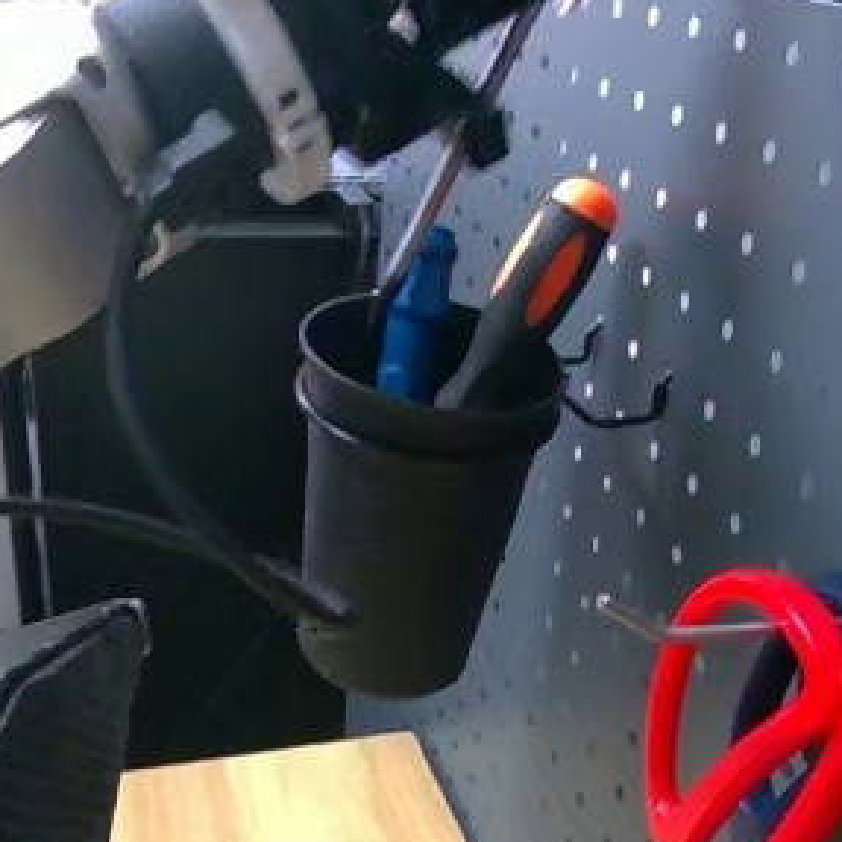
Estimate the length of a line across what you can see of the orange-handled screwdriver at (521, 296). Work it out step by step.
Physical size ~ 2.3 cm
Endpoints: (496, 280), (561, 321)
Apparent size = sqrt((561 - 496)**2 + (321 - 280)**2) = 77 px
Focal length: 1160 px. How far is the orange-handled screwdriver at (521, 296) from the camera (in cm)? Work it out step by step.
Distance = focal length * physical size / apparent size = 1160 * 2.3 / 77 = 34.6 cm
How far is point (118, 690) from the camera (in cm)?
9.9
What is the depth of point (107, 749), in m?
0.095
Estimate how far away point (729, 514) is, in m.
0.317
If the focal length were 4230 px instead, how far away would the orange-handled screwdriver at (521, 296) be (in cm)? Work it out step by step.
Distance = focal length * physical size / apparent size = 4230 * 2.3 / 77 = 126.4 cm
